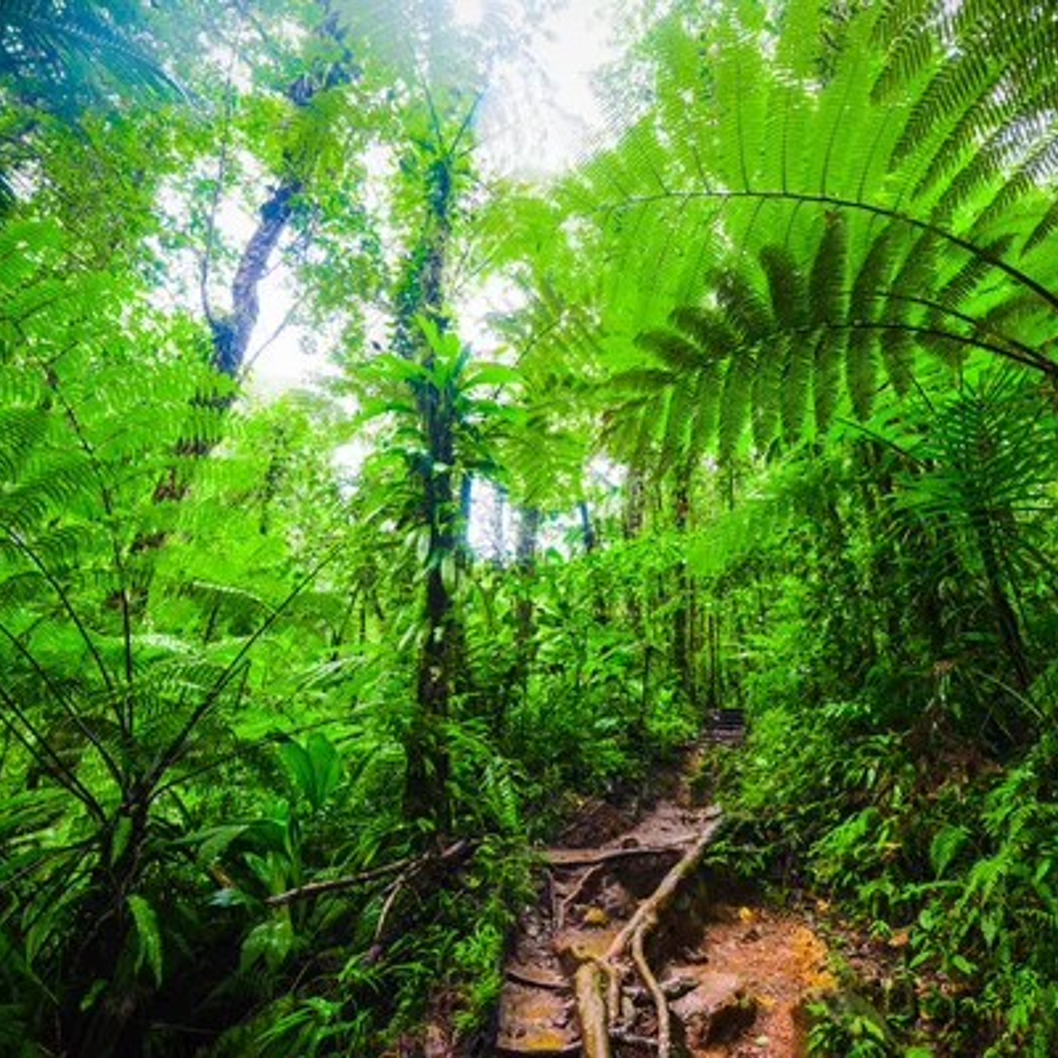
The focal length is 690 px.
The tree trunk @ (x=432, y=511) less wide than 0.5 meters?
yes
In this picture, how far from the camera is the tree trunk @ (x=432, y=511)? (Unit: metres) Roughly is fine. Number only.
4.5
